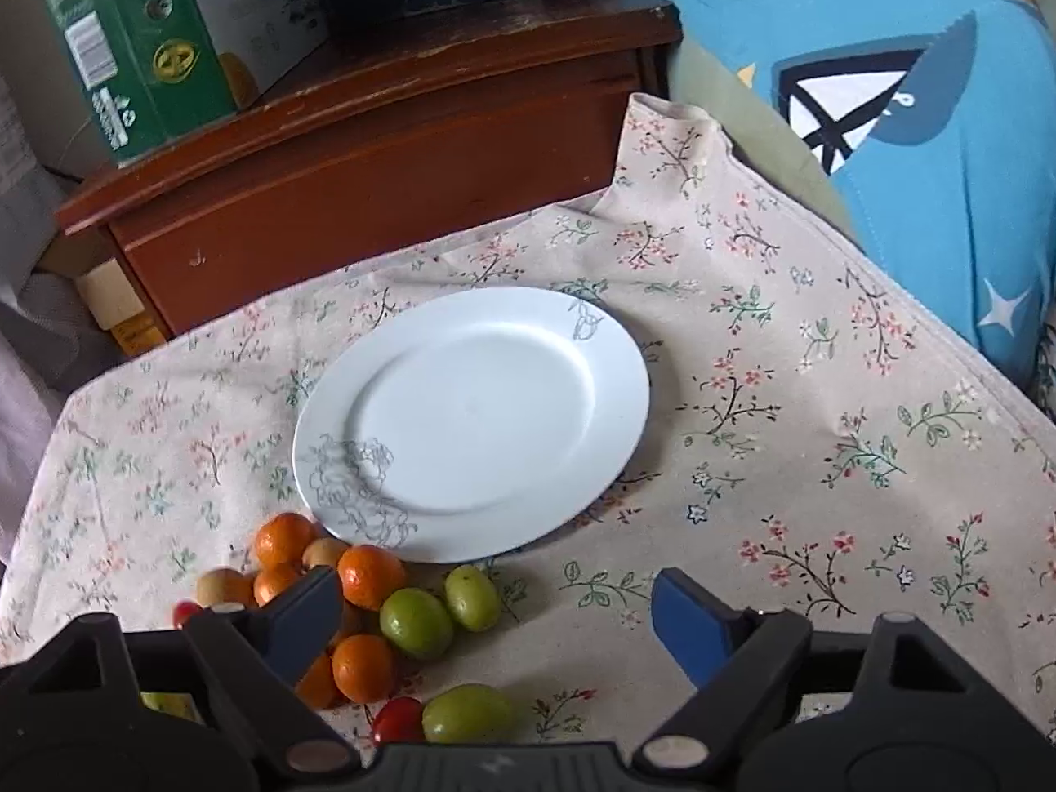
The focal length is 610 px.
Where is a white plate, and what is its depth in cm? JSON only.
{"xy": [487, 413], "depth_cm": 34.6}
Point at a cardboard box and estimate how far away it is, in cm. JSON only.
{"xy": [184, 1], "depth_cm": 28.5}
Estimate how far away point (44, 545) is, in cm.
36.2
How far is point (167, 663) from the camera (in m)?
0.079
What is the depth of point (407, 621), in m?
0.246
